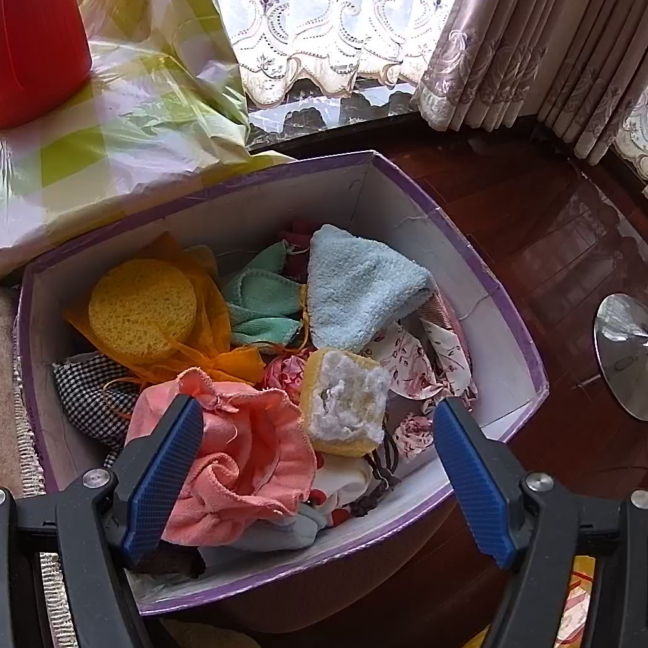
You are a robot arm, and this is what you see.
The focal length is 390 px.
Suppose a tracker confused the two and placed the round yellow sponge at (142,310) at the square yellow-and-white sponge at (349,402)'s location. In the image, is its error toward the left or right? right
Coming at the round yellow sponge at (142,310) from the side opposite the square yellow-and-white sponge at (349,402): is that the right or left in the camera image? left
